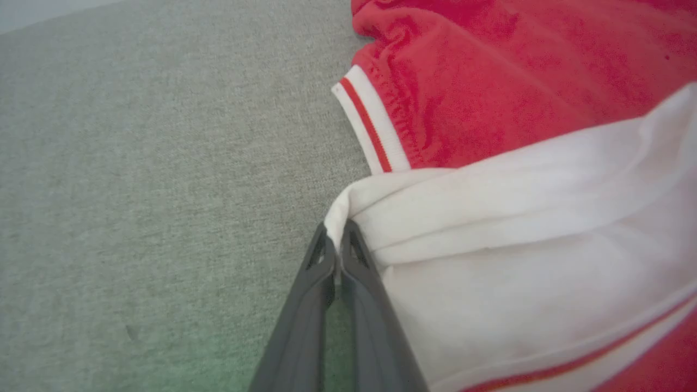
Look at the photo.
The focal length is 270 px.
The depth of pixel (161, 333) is 9 cm.
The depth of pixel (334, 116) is 13 cm.
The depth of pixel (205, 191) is 11 cm.
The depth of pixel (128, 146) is 13 cm.
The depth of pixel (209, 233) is 10 cm.
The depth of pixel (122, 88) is 15 cm.
